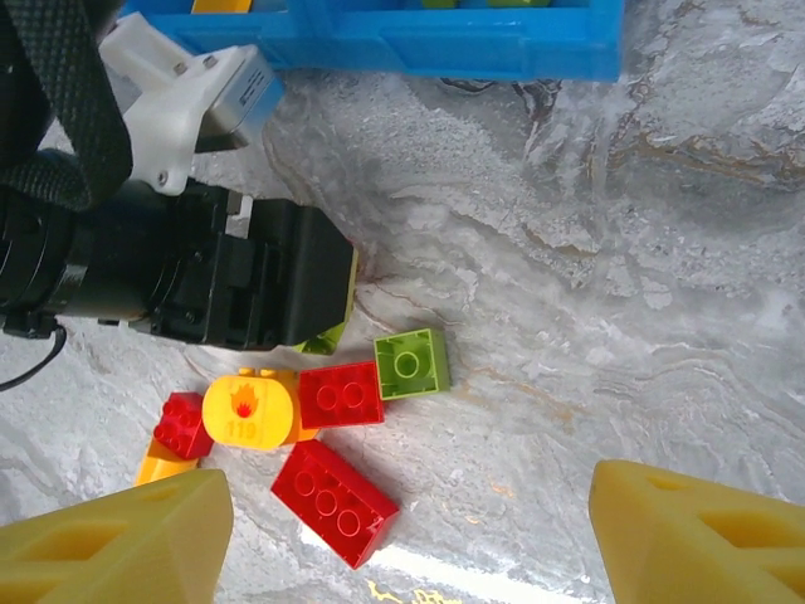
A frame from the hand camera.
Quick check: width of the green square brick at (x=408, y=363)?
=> 0.036 metres
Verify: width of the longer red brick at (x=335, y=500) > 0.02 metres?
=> Yes
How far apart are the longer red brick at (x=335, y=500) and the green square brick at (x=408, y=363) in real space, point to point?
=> 0.080 metres
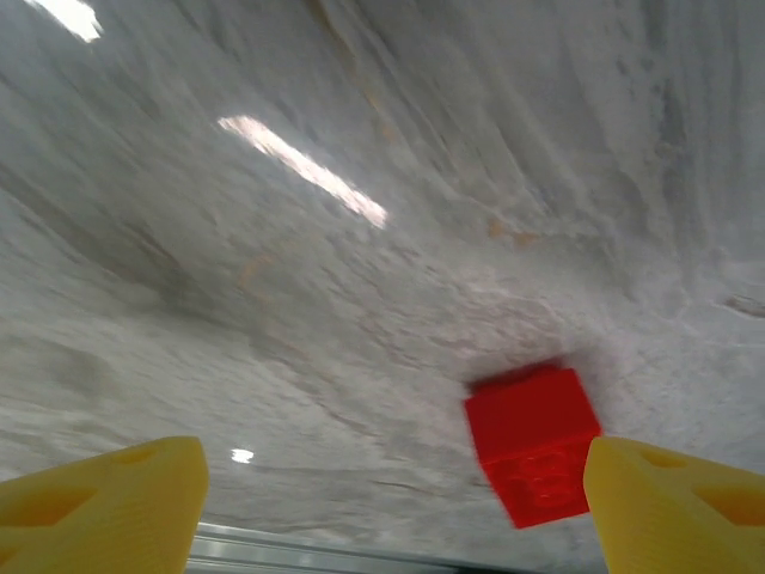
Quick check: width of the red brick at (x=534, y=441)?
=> 0.031 metres
